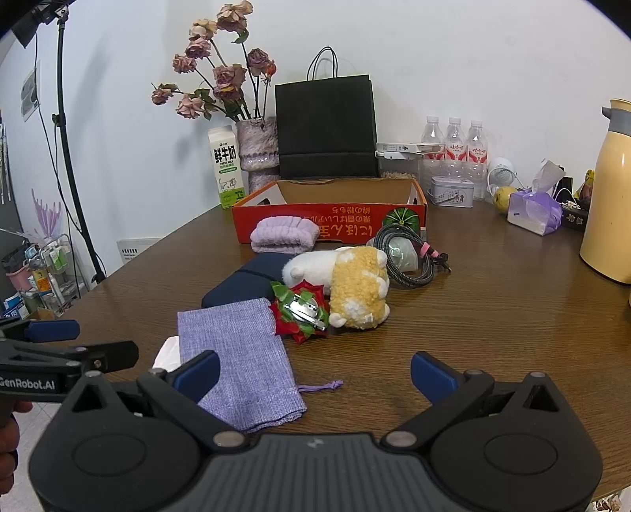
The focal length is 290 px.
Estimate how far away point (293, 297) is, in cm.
28.1
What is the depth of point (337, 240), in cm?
47.6
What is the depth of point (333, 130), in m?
0.66
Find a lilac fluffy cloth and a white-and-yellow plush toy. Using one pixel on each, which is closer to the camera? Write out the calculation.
Lilac fluffy cloth: pixel (290, 235), depth ~ 43.4 cm
White-and-yellow plush toy: pixel (360, 281), depth ~ 27.2 cm
Comparison: 27.2 < 43.4
Closer to the camera: white-and-yellow plush toy
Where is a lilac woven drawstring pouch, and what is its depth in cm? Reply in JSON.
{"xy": [255, 393], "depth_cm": 22.0}
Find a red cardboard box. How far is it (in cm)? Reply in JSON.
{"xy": [349, 208], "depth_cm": 44.2}
